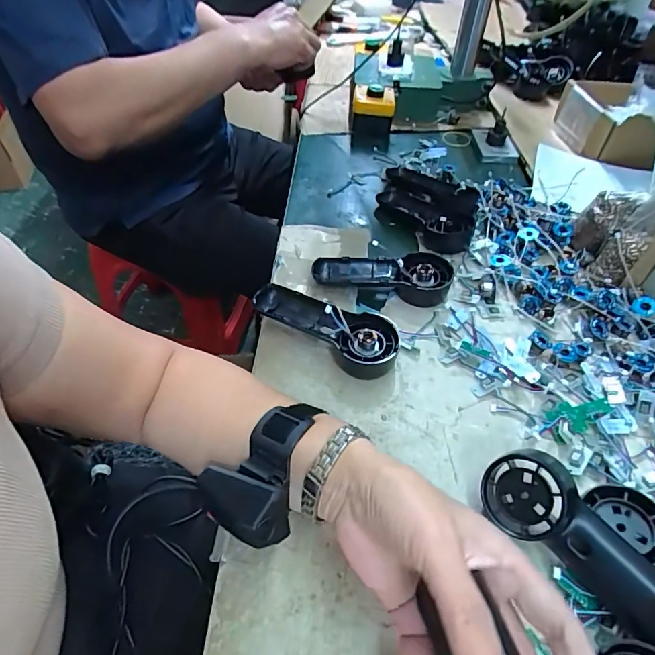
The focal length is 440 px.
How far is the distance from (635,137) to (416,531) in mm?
717

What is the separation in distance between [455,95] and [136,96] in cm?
55.7

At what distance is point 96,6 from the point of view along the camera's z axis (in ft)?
1.91

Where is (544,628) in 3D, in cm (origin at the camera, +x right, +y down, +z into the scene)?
(11.3, 15.7, 22.8)

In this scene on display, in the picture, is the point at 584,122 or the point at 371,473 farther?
the point at 584,122

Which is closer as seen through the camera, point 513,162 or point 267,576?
point 267,576

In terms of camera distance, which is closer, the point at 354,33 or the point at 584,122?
the point at 584,122

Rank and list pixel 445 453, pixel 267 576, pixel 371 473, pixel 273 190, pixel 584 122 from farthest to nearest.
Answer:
pixel 273 190, pixel 584 122, pixel 445 453, pixel 267 576, pixel 371 473

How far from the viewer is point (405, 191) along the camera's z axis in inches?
23.81

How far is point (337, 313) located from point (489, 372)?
15.6cm

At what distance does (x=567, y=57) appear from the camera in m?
0.83

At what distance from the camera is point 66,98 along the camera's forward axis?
1.716ft

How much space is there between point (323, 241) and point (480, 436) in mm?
305

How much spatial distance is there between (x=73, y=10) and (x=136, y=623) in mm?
681

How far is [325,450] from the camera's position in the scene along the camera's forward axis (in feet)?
0.90

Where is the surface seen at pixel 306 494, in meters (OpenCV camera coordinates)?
(-0.013, 0.107, 0.278)

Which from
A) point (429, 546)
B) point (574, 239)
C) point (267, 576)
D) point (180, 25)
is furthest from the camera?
point (180, 25)

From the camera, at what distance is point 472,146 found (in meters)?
0.77

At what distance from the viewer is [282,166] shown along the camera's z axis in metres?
1.11

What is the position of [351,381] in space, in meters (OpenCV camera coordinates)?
(0.023, 0.051, 0.416)

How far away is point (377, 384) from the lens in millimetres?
414

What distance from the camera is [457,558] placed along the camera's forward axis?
20.2 cm

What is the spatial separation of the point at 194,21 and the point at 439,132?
19.75 inches
